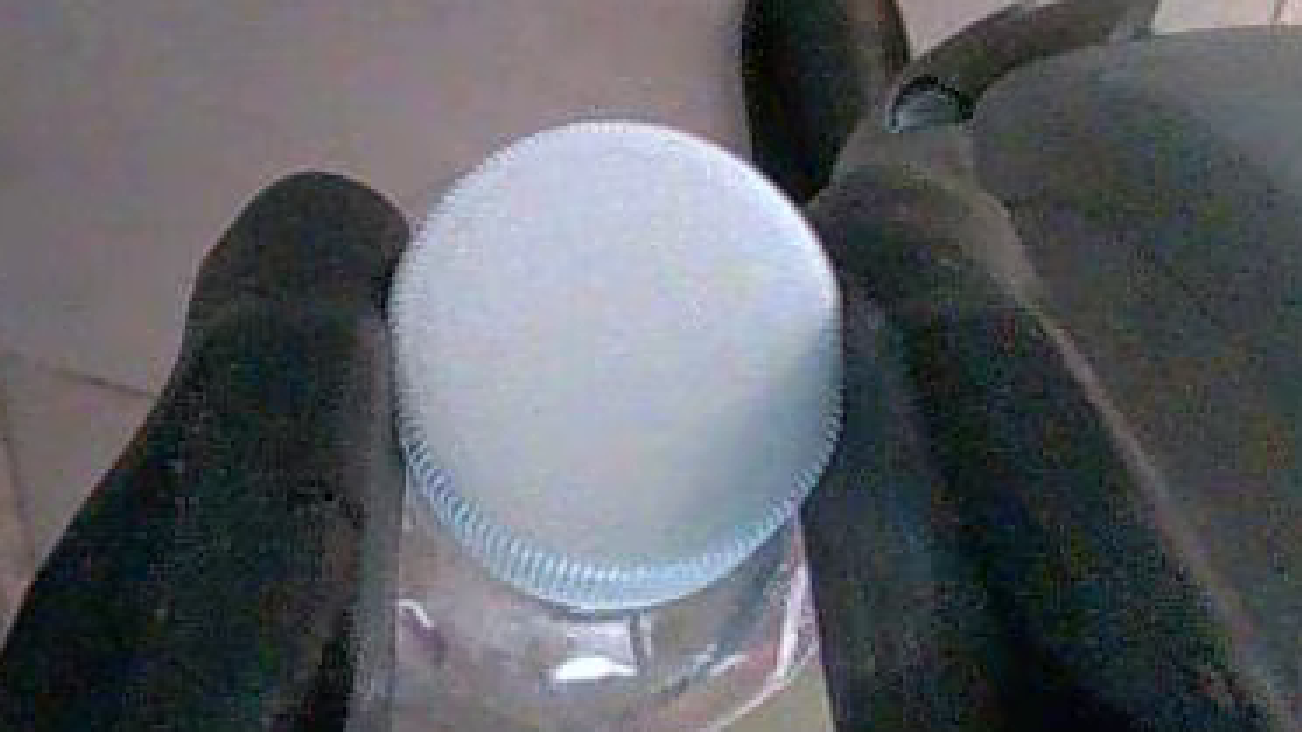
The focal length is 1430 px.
required jaw opening for the white ribbed cap	2.6 cm
distance from camera to the white ribbed cap	8.5 cm
